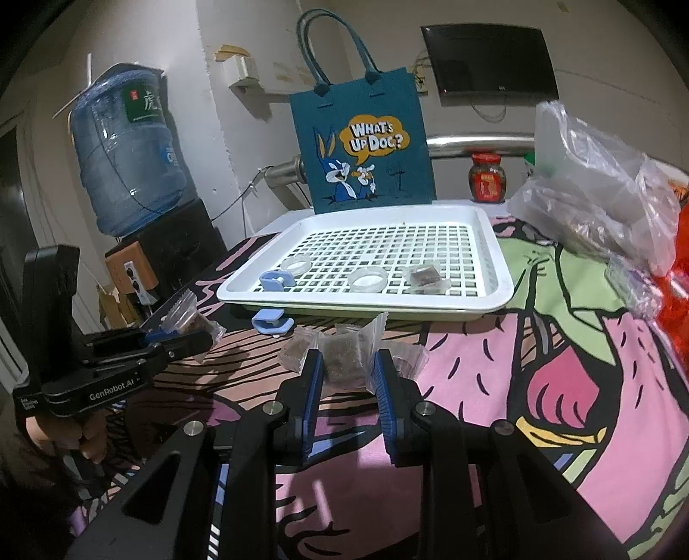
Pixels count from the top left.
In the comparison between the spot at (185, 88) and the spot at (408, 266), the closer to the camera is the spot at (408, 266).
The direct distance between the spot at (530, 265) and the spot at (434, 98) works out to 146.2 centimetres.
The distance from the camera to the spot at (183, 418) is 18.3 centimetres.
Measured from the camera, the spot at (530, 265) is 26.1 centimetres away.
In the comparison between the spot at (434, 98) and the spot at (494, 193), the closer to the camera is the spot at (494, 193).
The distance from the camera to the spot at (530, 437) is 11.4 centimetres.
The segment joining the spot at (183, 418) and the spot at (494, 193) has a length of 60.7 centimetres.
